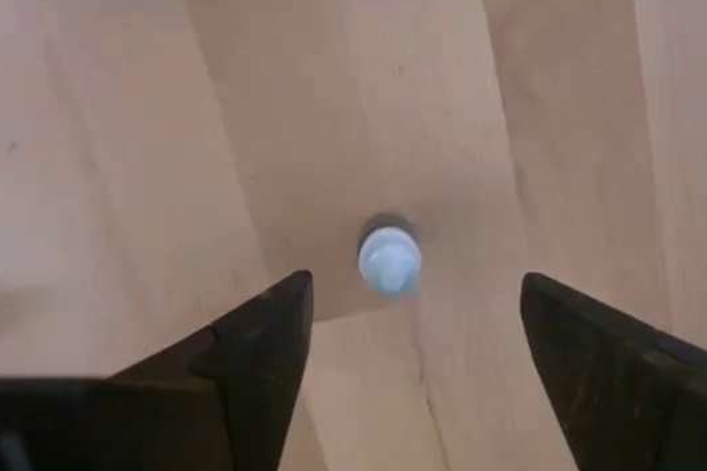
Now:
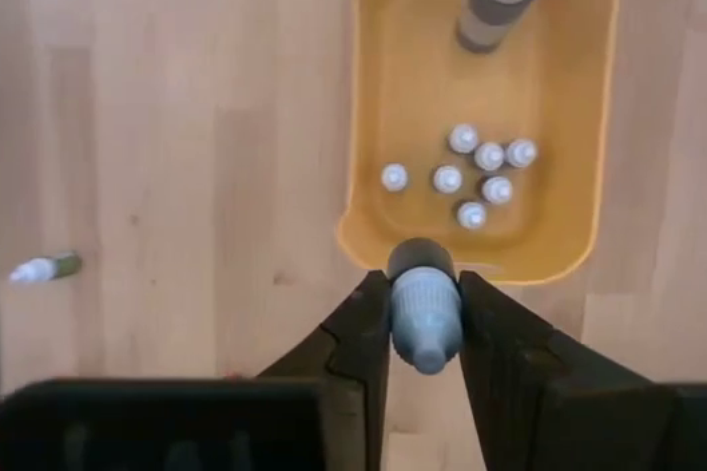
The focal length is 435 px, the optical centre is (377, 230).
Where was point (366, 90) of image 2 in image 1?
out of view
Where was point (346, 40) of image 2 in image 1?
out of view
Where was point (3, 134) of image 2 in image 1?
out of view
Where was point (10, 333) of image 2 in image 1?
out of view
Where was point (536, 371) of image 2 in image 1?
on the gripper
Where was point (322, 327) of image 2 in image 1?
on the gripper
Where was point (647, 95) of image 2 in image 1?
out of view
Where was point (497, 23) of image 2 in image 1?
out of view
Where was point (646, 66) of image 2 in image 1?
out of view
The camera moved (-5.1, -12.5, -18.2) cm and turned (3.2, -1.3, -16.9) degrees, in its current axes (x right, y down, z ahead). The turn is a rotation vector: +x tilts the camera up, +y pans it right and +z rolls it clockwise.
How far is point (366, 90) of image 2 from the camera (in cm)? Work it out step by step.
Match in image 1: out of view, so can't triangulate
Estimated depth ≈ 30.1 cm
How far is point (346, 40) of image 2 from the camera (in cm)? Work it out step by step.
Match in image 1: out of view, so can't triangulate
Estimated depth ≈ 30.7 cm
